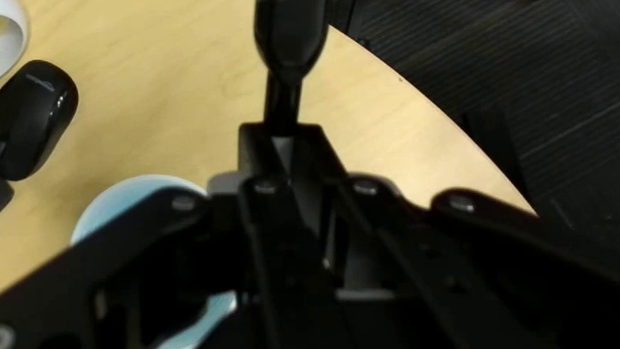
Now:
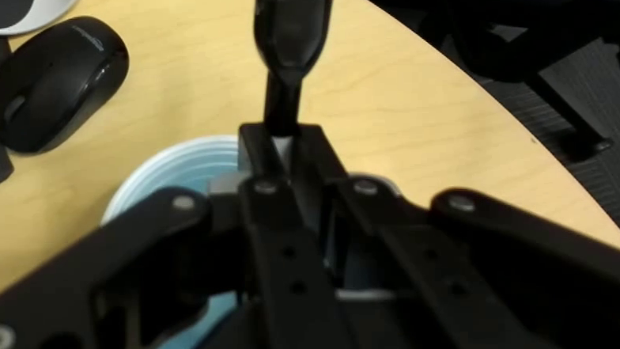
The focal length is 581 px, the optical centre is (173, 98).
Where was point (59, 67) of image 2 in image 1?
[24, 112]
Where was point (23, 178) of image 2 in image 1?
[22, 195]
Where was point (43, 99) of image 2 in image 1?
[19, 139]
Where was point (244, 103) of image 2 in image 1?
[175, 98]
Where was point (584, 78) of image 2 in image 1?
out of view
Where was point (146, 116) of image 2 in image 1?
[102, 127]
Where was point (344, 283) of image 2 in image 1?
on the gripper
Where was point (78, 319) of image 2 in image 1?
on the gripper
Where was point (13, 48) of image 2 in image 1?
out of view
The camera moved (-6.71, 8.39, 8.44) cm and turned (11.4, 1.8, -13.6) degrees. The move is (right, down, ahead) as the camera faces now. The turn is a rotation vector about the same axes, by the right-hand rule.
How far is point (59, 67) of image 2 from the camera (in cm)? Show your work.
Same point in image 1: (24, 112)
Lens distortion: small
With the camera's turn undone = (24, 112) rotated by (-11.4, -1.8, 13.6) degrees = (-12, 190)
Parallax in y = 190 - 67 = 123 px
Pixels from centre = 190 - 98 = 92 px
Depth = (focal length * move down - pixels from centre * move ahead) / parallax = (581 * 8.39 - 92 * 8.44) / 123 = (4874.59 - 776.48) / 123 = 4098.11 / 123 = 33.3 cm
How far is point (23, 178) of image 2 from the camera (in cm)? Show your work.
Same point in image 1: (22, 195)
Lens distortion: small
With the camera's turn undone = (22, 195) rotated by (-11.4, -1.8, 13.6) degrees = (-39, 276)
Parallax in y = 276 - 178 = 98 px
Pixels from centre = 276 - 98 = 178 px
Depth = (focal length * move down - pixels from centre * move ahead) / parallax = (581 * 8.39 - 178 * 8.44) / 98 = (4874.59 - 1502.32) / 98 = 3372.27 / 98 = 34.4 cm
